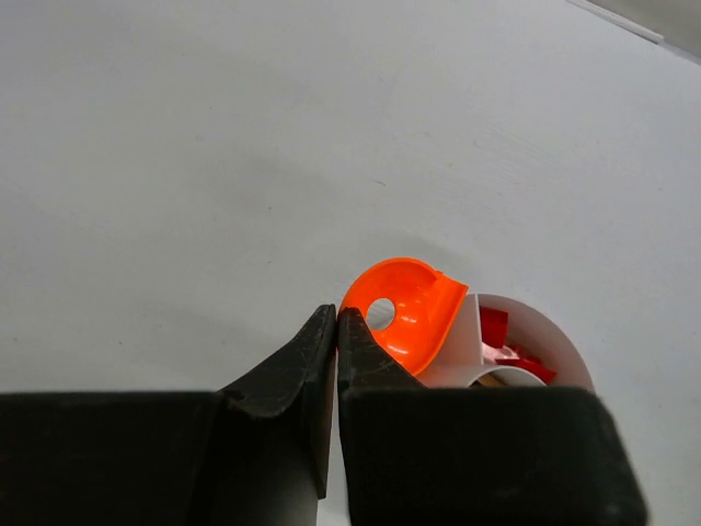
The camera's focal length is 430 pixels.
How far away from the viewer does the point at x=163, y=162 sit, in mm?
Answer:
330
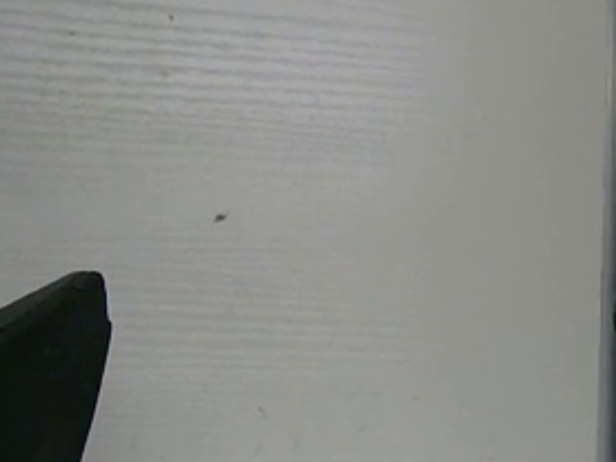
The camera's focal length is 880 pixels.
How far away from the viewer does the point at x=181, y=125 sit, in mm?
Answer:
312
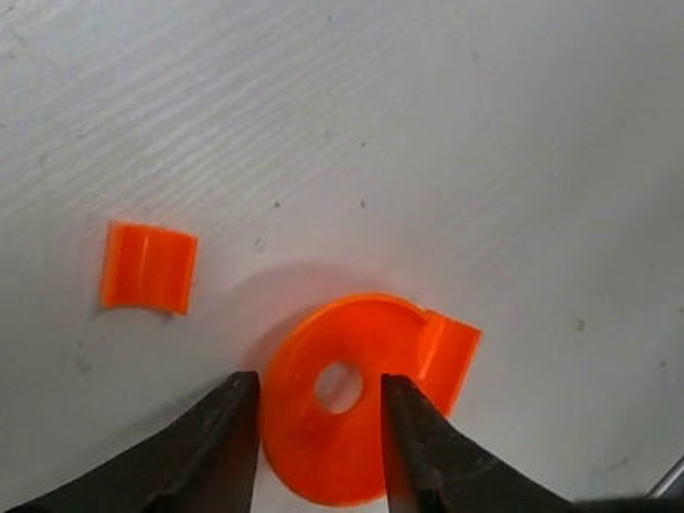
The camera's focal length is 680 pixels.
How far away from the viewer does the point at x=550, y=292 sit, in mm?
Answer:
187
